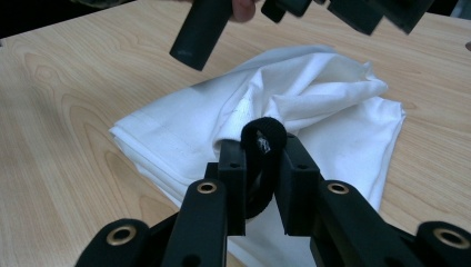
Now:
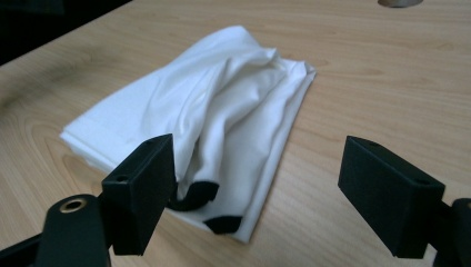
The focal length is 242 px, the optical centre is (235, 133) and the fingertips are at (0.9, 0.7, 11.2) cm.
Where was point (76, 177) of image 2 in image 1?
[119, 182]
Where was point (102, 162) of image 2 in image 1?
[162, 171]
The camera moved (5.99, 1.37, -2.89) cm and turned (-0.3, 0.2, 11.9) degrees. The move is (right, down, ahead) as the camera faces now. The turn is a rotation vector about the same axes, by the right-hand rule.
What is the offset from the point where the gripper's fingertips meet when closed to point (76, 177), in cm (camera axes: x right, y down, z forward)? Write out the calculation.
Match in image 1: (119, 182)
Lens distortion: small
Corrected for the turn = (119, 182) rotated by (0.3, -0.2, -11.9) degrees = (131, 204)
Disparity in x = 131 - 76 = 55 px
Pixels from centre = 131 - 235 = -104 px
Depth = (focal length × move right - pixels from centre × move ahead) / disparity = (242 × 5.99 - (-104) × (-2.89)) / 55 = (1449.58 - 300.56) / 55 = 1149.02 / 55 = 20.9 cm
Right of the camera ≈ -13.9 cm
Down from the camera ≈ 3.9 cm
Offset = (right, down, depth) - fingertips = (-13.9, 3.9, 20.9) - (0.9, 0.7, 11.2) = (-14.8, 3.2, 9.7) cm
Between the fingers? no
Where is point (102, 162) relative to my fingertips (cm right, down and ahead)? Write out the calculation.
Match in image 1: (162, 171)
Lens distortion: small
Corrected for the turn = (162, 171) rotated by (0.3, -0.2, -11.9) degrees = (170, 184)
Disparity in x = 170 - 102 = 68 px
Pixels from centre = 170 - 235 = -65 px
Depth = (focal length × move right - pixels from centre × move ahead) / disparity = (242 × 5.99 - (-65) × (-2.89)) / 68 = (1449.58 - 187.85) / 68 = 1261.73 / 68 = 18.6 cm
Right of the camera = (x - centre x) × depth / focal length = (102 - 235) × 18.6 / 242 = -10.2 cm
Down from the camera = (y - centre y) × depth / focal length = (162 - 133) × 18.6 / 242 = 2.2 cm
Offset = (right, down, depth) - fingertips = (-10.2, 2.2, 18.6) - (0.9, 0.7, 11.2) = (-11.1, 1.5, 7.4) cm
Between the fingers? no
